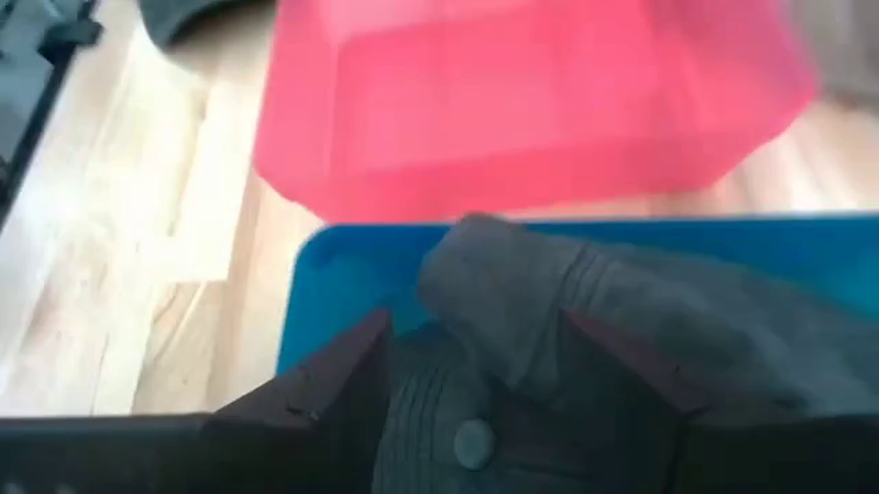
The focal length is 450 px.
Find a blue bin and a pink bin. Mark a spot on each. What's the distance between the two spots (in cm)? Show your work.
Blue bin: at (359, 261), depth ≈ 22.0 cm
Pink bin: at (453, 107), depth ≈ 29.7 cm
Gap in the image plane ≈ 11.3 cm
Depth gap = 29.7 - 22.0 = 7.7 cm
Straight-line distance = √(gap in the image plane² + depth gap²) = √(11.3² + 7.7²) = 13.7 cm
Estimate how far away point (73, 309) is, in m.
0.292
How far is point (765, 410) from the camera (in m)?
0.061
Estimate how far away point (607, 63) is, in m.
0.289
